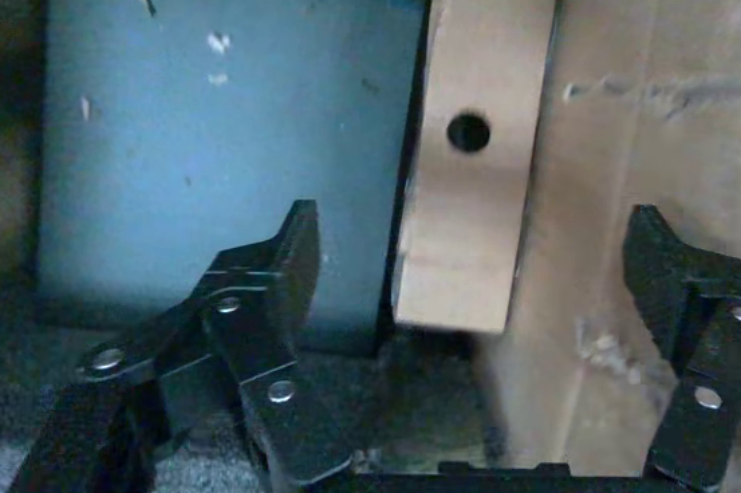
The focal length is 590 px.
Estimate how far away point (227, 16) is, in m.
0.295
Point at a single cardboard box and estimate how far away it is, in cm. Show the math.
Pixel: (475, 137)
Edge pixels: (422, 119), (534, 135)
Apparent size = √((534 − 422)² + (135 − 119)²) = 113 px
Real size ≈ 5.1 cm
Depth = focal length × real size / apparent size = 590 × 5.1 / 113 = 26.6 cm
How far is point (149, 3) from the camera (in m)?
0.290
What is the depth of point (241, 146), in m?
0.309
